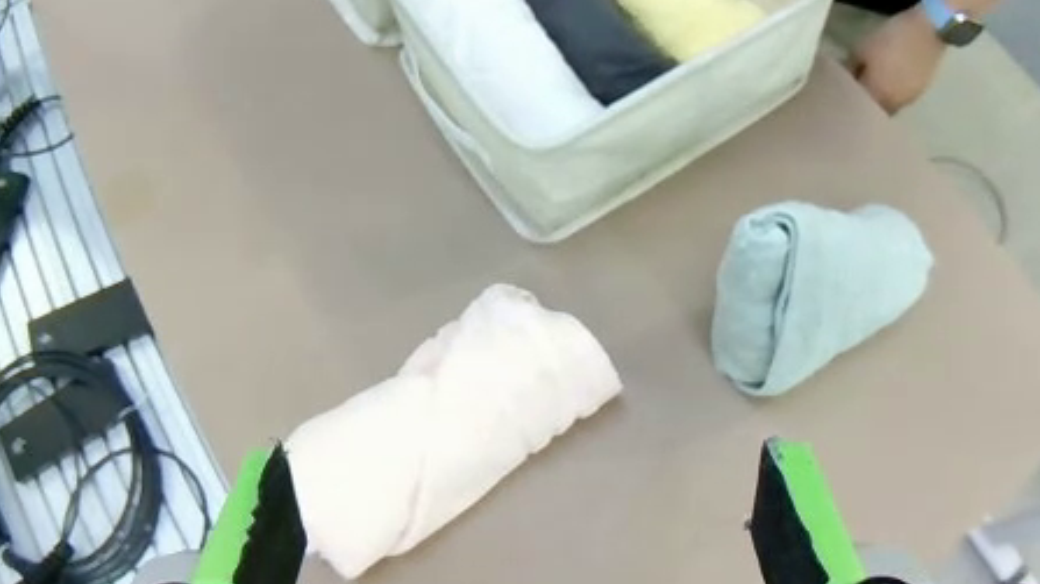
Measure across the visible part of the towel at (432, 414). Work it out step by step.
Actual span ~ 9.4 cm
Endpoints: (400, 370), (488, 490)
Apparent span = sqrt((488 - 400)**2 + (490 - 370)**2) = 149 px
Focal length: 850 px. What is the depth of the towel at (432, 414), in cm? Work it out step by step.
Distance from the camera = focal length * actual span / apparent span = 850 * 9.4 / 149 = 53.6 cm
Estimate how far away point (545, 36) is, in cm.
61.0
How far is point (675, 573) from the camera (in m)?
0.530
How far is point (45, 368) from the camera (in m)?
0.719
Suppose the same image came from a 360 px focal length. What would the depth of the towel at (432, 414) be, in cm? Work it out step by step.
Distance from the camera = focal length * actual span / apparent span = 360 * 9.4 / 149 = 22.7 cm
